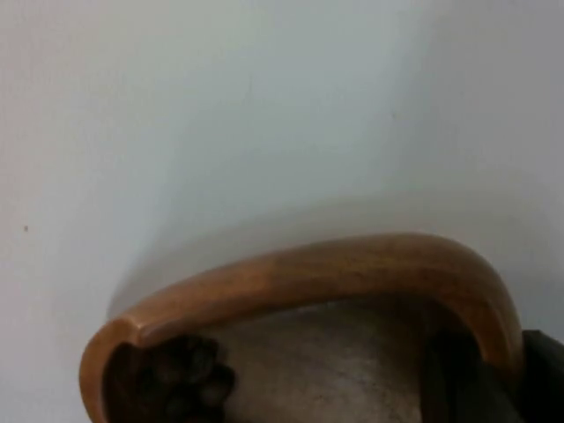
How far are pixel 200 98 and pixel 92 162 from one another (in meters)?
0.032

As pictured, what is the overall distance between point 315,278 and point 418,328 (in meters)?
0.029

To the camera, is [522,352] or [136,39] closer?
[522,352]

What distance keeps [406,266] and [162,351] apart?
6.1 cm

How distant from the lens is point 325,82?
0.130 meters

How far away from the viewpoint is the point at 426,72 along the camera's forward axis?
0.421ft

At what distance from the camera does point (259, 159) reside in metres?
0.133

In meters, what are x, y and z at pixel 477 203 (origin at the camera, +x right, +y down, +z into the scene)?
(0.047, -0.006, 0.131)

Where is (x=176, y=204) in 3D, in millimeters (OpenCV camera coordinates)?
(-26, -6, 136)

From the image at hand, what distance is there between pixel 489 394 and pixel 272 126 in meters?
0.077

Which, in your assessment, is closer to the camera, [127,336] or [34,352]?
[127,336]

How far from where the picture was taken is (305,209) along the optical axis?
0.439ft

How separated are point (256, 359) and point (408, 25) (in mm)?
88

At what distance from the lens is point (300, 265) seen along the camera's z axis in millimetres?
110

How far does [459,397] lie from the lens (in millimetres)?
90

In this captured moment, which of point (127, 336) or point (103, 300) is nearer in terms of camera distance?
point (127, 336)

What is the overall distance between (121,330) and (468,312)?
0.072 m

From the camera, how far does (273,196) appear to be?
0.134m

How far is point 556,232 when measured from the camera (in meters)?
0.130

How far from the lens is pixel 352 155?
132mm

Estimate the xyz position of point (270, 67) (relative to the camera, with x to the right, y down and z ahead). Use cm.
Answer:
(-0.2, -3.9, 13.1)
